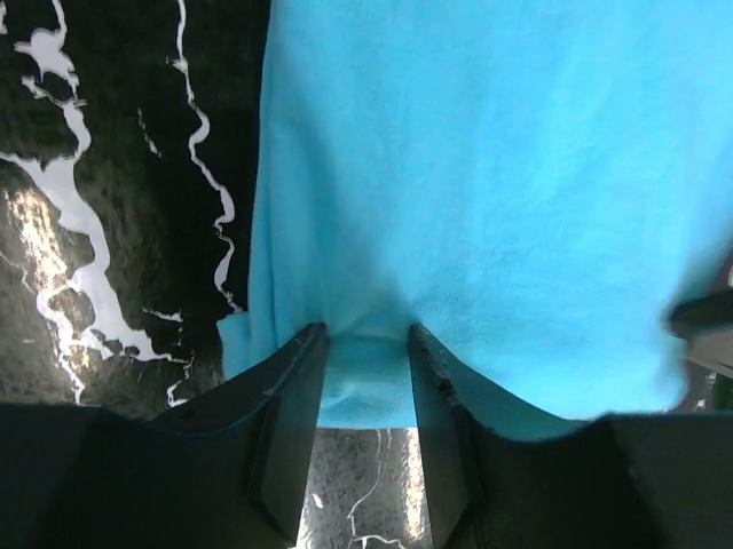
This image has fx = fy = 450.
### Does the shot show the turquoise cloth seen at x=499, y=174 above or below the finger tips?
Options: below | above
above

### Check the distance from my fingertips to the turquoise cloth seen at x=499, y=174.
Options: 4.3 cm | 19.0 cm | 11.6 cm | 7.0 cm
7.0 cm

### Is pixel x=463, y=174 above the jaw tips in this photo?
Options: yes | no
yes

